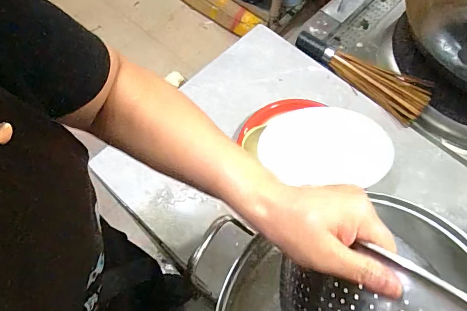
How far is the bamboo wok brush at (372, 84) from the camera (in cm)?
78.3
